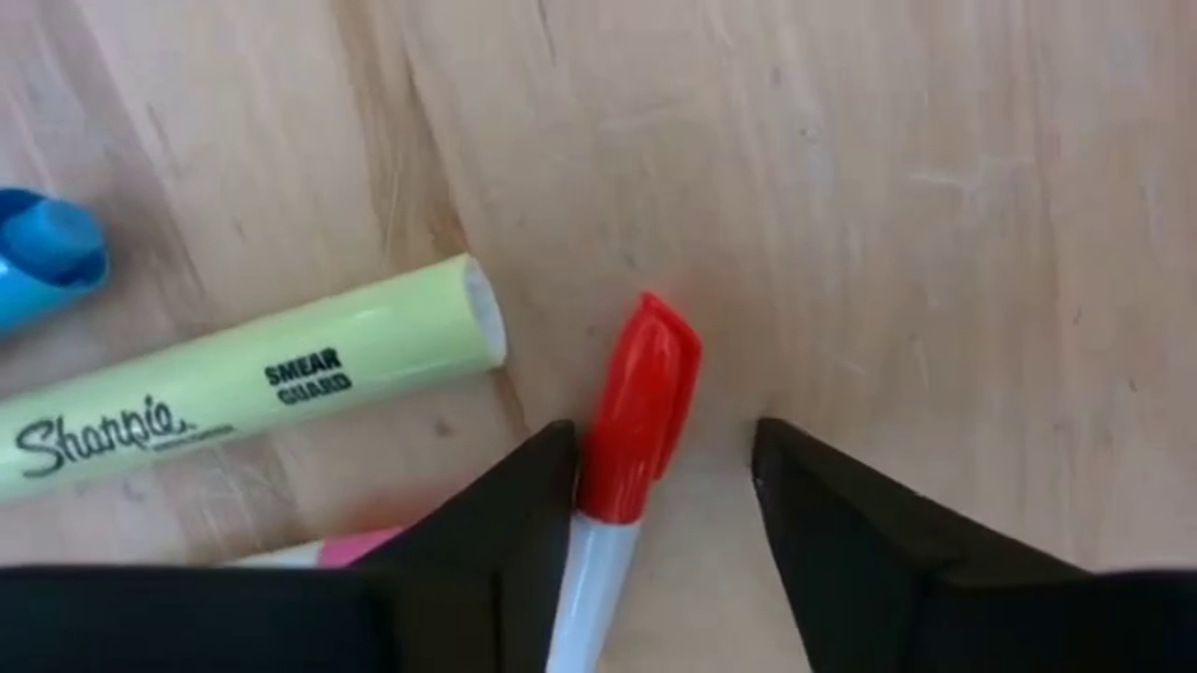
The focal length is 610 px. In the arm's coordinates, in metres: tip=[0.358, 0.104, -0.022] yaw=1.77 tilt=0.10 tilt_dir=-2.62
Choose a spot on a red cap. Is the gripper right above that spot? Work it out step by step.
Red cap: at (642, 382)
Where the gripper would land: (659, 442)
Gap right in the image: about -0.004 m
Gap up in the image: about 0.020 m
Image right, in the arm's axes = (cos(yaw), sin(yaw)) = (cos(1.77), sin(1.77)) = (-0.198, 0.980)
Image up, in the arm's axes = (-sin(yaw), cos(yaw)) = (-0.980, -0.198)
Move = gap right * image right + gap up * image up = -0.004 * (-0.198, 0.980) + 0.020 * (-0.980, -0.198) = (-0.019, -0.008) m
New position = tip + move = (0.358, 0.104) + (-0.019, -0.008) = (0.339, 0.096) m
Distance to move = sqrt((-0.019)^2 + (-0.008)^2) = 0.021 m
Lined up (within 0.02 m)? 0.021 >= 0.02, so no
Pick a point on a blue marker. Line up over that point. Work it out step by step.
Blue marker: at (40, 253)
Where the gripper would land: (659, 442)
Gap right in the image: about -0.078 m
Gap up in the image: about 0.037 m
Image right, in the arm's axes = (cos(yaw), sin(yaw)) = (cos(1.77), sin(1.77)) = (-0.198, 0.980)
Image up, in the arm's axes = (-sin(yaw), cos(yaw)) = (-0.980, -0.198)
Move = gap right * image right + gap up * image up = -0.078 * (-0.198, 0.980) + 0.037 * (-0.980, -0.198) = (-0.021, -0.084) m
New position = tip + move = (0.358, 0.104) + (-0.021, -0.084) = (0.337, 0.020) m
Distance to move = sqrt((-0.021)^2 + (-0.084)^2) = 0.087 m
Lined up before the move (within 0.02 m)? 0.087 >= 0.02, so no
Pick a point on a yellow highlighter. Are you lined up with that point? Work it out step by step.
Yellow highlighter: at (245, 404)
Where the gripper would land: (659, 442)
Gap right in the image: about -0.055 m
Gap up in the image: about 0.018 m
Image right, in the arm's axes = (cos(yaw), sin(yaw)) = (cos(1.77), sin(1.77)) = (-0.198, 0.980)
Image up, in the arm's axes = (-sin(yaw), cos(yaw)) = (-0.980, -0.198)
Move = gap right * image right + gap up * image up = -0.055 * (-0.198, 0.980) + 0.018 * (-0.980, -0.198) = (-0.007, -0.057) m
New position = tip + move = (0.358, 0.104) + (-0.007, -0.057) = (0.351, 0.047) m
Distance to move = sqrt((-0.007)^2 + (-0.057)^2) = 0.057 m
Lined up (within 0.02 m)? 0.057 >= 0.02, so no
